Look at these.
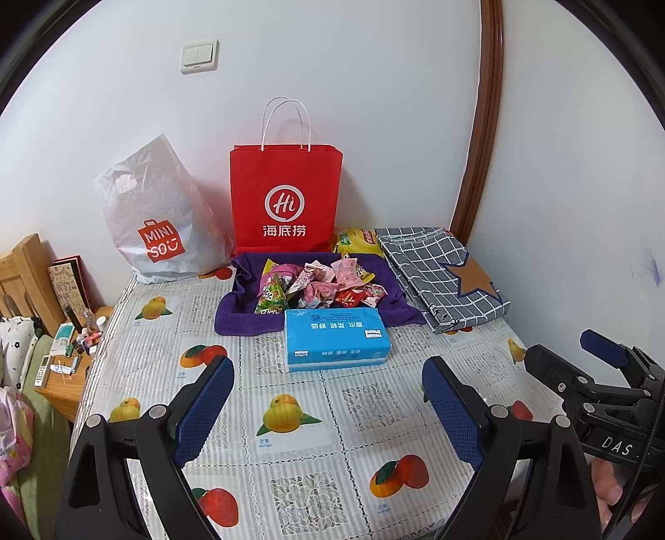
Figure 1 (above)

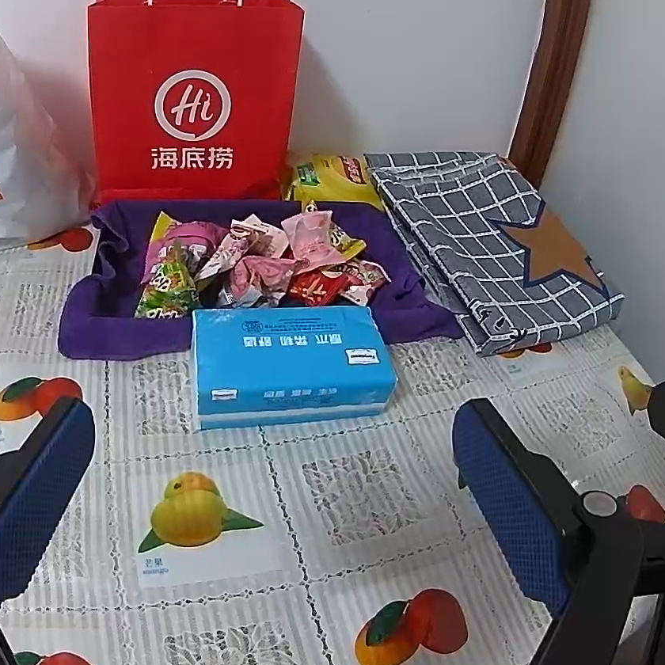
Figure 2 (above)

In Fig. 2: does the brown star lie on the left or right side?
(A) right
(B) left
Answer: (A) right
